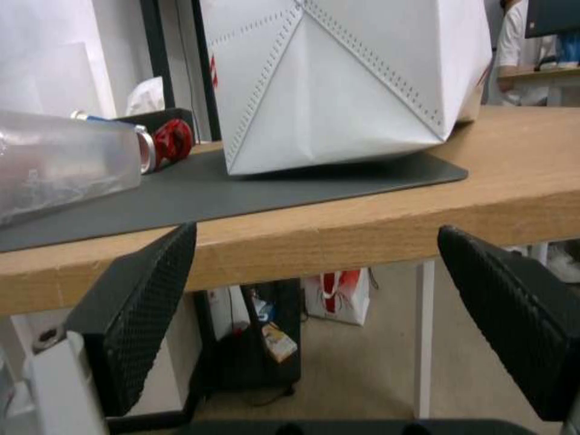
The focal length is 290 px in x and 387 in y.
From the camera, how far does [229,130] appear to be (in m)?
0.273

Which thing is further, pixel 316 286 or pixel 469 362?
pixel 316 286

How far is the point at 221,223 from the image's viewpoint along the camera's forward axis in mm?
188

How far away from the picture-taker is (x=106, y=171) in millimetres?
322

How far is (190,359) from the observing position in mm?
1140

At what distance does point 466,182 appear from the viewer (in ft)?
0.609

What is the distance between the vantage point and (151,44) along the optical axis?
2.927 feet

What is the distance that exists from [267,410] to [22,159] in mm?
988

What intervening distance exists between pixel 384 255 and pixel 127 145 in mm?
312

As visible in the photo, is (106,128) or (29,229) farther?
(106,128)

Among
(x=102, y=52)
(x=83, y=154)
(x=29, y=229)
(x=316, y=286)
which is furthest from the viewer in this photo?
(x=316, y=286)

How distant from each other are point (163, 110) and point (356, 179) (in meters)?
0.586

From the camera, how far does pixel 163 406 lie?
41.35 inches

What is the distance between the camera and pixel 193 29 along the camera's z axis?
1.284 metres

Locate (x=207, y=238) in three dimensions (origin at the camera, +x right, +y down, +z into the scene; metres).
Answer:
(-0.048, 0.008, 0.169)

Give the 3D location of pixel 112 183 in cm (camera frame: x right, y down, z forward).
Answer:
(-19.9, -3.2, 32.6)

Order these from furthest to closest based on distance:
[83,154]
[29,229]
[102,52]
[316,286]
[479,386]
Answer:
[316,286]
[479,386]
[102,52]
[83,154]
[29,229]

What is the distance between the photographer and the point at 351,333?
1339mm

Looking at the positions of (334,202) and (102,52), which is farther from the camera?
(102,52)

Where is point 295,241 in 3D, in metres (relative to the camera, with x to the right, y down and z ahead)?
(0.003, 0.008, 0.160)

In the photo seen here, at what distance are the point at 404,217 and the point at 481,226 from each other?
0.042m

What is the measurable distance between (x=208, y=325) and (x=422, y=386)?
29.54 inches

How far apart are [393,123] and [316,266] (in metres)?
0.090
